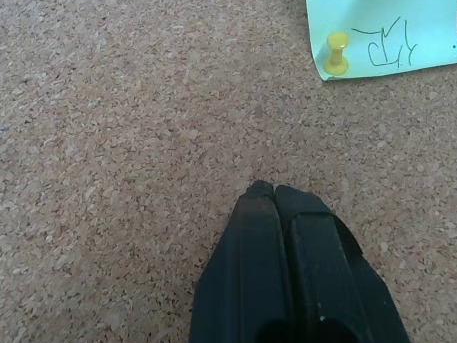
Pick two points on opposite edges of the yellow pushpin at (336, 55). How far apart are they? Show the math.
Real span ~ 1.3 cm
Edges: (336, 32), (336, 75)
Apparent span = 75 - 32 = 43 px
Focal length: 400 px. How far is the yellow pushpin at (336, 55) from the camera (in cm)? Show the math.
Depth = focal length * real span / apparent span = 400 * 1.3 / 43 = 12.1 cm
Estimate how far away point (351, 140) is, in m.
0.115
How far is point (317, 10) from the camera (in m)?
0.132
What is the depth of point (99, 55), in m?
0.130
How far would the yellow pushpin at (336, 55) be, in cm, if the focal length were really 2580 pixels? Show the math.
Depth = focal length * real span / apparent span = 2580 * 1.3 / 43 = 78.0 cm
